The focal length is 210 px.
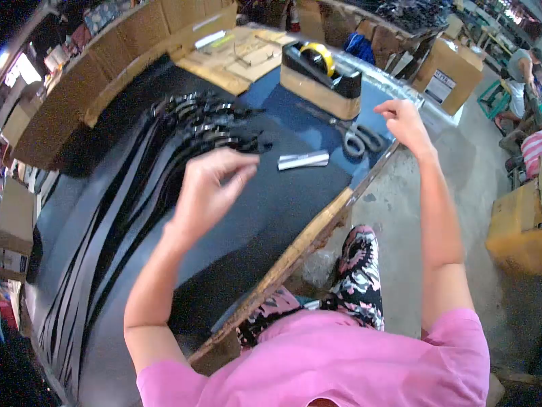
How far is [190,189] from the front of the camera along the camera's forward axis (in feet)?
0.734

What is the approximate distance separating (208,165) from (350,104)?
0.983 ft

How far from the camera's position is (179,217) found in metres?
0.228

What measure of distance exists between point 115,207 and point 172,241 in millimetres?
229

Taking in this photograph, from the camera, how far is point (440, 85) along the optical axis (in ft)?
2.340

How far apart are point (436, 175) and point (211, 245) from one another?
1.234 ft

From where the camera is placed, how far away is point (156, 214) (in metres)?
0.352

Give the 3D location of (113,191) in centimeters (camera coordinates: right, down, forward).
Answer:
(-33.4, -2.3, 34.4)

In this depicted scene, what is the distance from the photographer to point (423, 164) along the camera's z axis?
252 mm

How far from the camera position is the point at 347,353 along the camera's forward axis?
0.706 ft

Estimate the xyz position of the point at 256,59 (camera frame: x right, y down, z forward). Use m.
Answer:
(-0.051, -0.403, 0.485)

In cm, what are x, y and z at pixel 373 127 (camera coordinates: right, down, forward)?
(20.5, -15.5, 36.5)

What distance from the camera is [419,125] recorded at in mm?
243

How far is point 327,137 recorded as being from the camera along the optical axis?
377mm

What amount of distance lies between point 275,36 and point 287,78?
0.293 m

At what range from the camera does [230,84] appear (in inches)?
17.87
